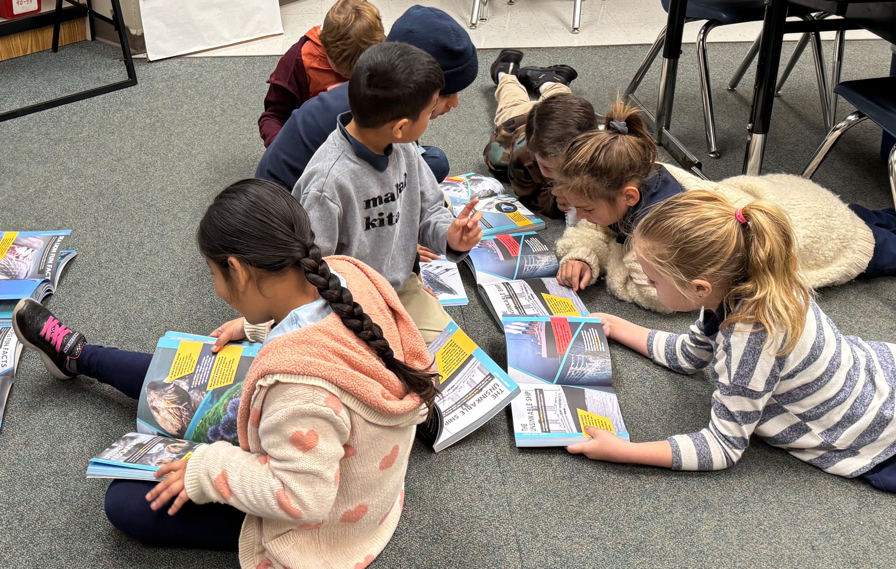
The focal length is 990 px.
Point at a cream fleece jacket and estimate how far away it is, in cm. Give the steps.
Position in the image: (793, 194)
Endpoints: (559, 256), (863, 224)
Apparent span = sqrt((863 - 559)^2 + (256 - 224)^2) = 306 px
Physical span ≈ 67.8 cm
Depth = focal length * physical span / apparent span = 990 * 67.8 / 306 = 219.4 cm
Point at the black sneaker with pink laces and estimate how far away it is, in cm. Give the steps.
Position in the image: (47, 337)
Endpoints: (18, 303), (76, 374)
Apparent span = sqrt((76 - 18)^2 + (374 - 303)^2) = 92 px
Physical span ≈ 17.9 cm
Depth = focal length * physical span / apparent span = 990 * 17.9 / 92 = 192.6 cm
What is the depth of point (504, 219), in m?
2.449
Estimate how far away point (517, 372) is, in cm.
197.1
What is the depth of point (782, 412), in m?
1.792
